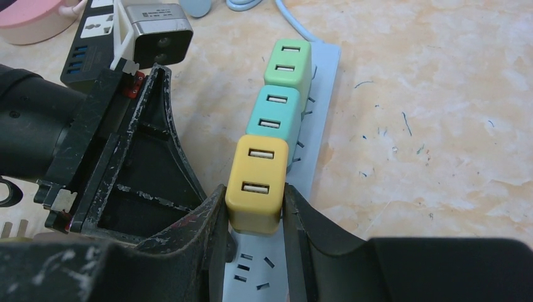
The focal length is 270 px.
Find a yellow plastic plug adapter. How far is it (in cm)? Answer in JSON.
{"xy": [256, 184], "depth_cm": 12.3}
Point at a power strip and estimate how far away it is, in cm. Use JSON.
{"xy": [89, 58], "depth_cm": 26.7}
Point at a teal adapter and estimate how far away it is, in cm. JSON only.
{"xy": [274, 122], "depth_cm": 15.7}
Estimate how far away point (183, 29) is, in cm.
17.8
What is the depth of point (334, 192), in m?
0.208
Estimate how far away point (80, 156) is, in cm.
12.3
